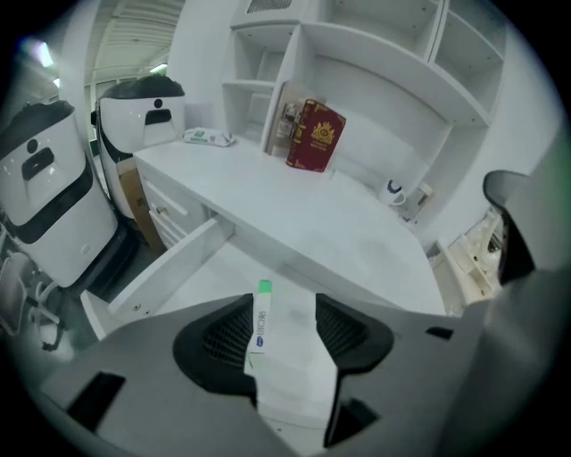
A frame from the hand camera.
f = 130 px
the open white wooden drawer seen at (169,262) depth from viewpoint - 6.5 in
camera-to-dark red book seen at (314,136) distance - 15.4 in
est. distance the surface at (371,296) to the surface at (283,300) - 6.5 in
